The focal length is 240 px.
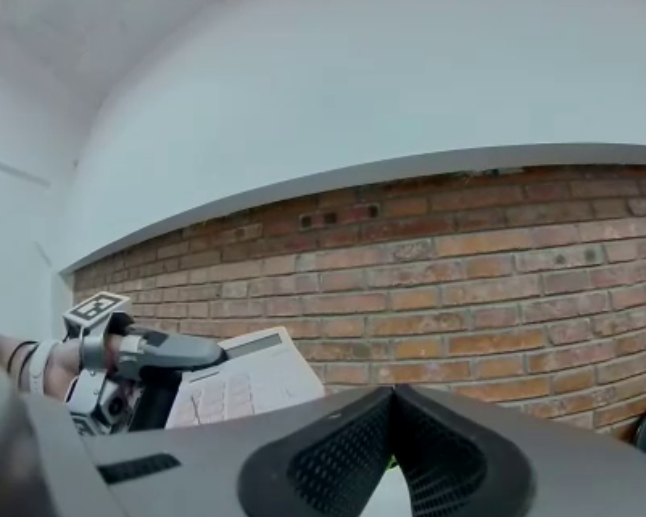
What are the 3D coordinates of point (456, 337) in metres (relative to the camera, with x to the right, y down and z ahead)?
(0.305, 0.189, 0.493)

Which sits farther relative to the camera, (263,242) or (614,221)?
(263,242)

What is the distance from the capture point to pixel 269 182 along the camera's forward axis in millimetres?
624

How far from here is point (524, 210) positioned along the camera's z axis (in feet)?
1.52

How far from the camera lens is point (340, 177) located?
592mm

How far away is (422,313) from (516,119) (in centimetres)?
50.5

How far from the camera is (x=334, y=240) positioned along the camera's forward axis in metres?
0.68

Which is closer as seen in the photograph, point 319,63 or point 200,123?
point 319,63

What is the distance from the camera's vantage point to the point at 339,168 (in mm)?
546

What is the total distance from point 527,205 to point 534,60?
0.40 metres

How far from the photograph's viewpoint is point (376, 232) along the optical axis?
0.63 m

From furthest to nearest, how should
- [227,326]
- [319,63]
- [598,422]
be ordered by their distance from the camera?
[227,326]
[319,63]
[598,422]

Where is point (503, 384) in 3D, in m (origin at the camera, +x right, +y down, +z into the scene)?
(0.402, 0.302, 0.420)

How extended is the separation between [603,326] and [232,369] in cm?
75.7

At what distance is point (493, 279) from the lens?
18.71 inches

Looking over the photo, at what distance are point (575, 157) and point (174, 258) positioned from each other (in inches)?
54.70

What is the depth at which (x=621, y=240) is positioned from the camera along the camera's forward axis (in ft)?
1.05

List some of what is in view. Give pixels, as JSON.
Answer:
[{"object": "calculator", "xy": [242, 377]}]
